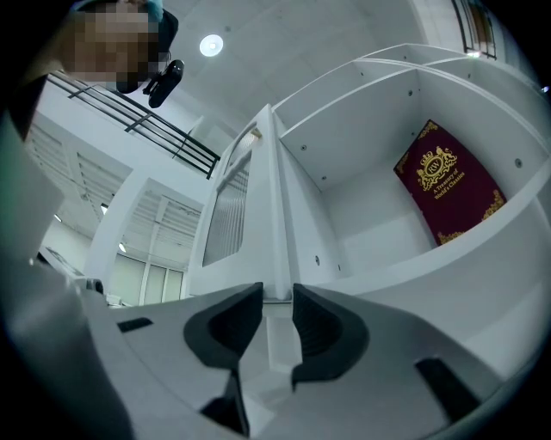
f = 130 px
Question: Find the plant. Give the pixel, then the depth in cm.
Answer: Not in view

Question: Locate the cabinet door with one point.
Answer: (275, 207)

